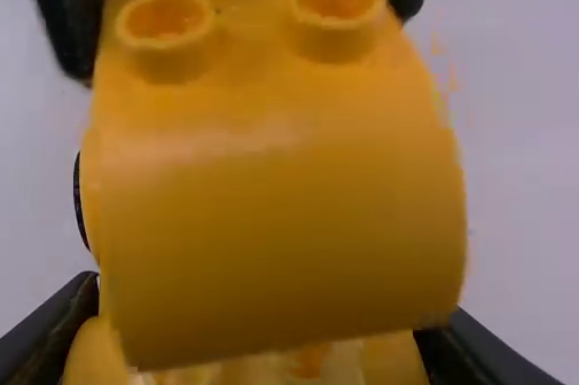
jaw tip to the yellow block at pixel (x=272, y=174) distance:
63mm
